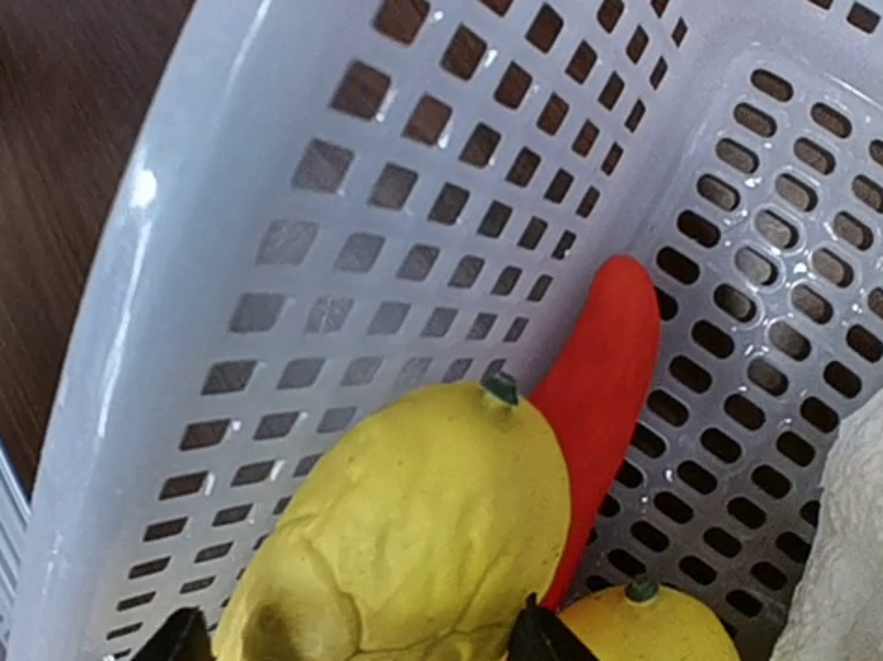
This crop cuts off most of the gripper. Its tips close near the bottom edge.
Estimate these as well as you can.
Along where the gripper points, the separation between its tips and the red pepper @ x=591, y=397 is five centimetres.
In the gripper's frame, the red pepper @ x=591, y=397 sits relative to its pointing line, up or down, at two centimetres up.
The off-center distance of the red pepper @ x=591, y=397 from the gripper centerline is five centimetres right.
